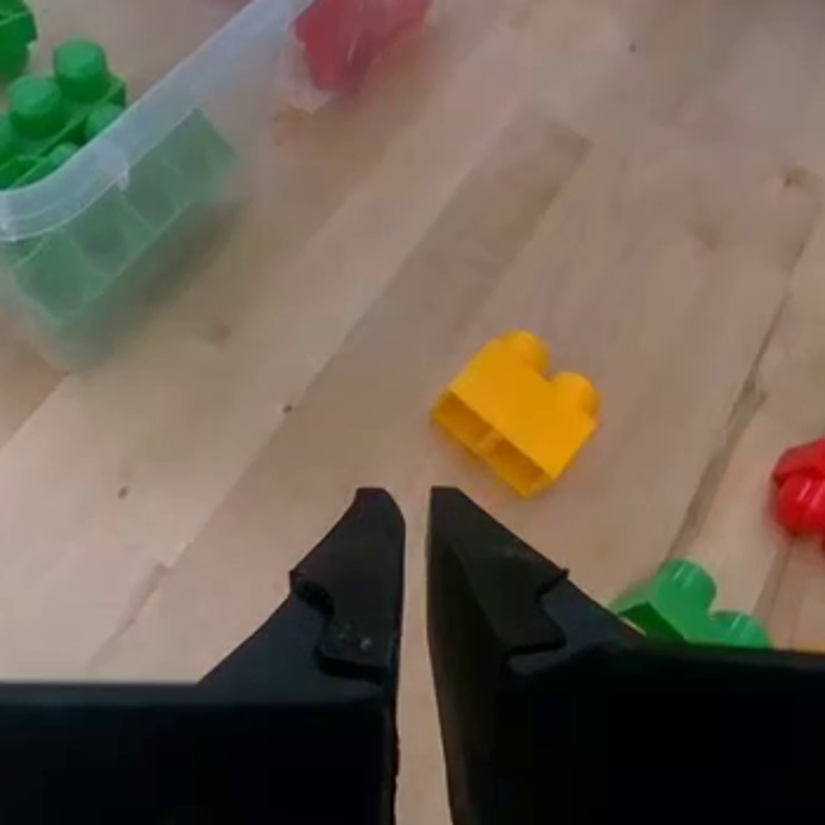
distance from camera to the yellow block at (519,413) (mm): 347
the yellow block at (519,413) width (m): 0.06
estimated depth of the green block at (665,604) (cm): 32
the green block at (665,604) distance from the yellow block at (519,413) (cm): 10
